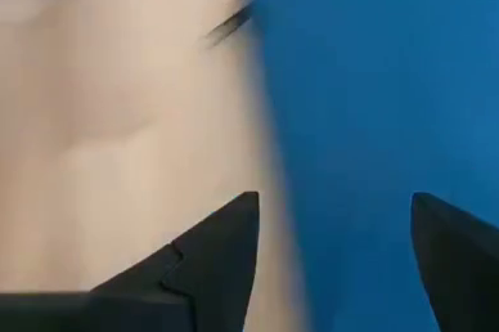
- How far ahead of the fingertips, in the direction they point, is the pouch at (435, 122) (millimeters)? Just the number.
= 67
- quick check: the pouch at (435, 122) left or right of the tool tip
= right
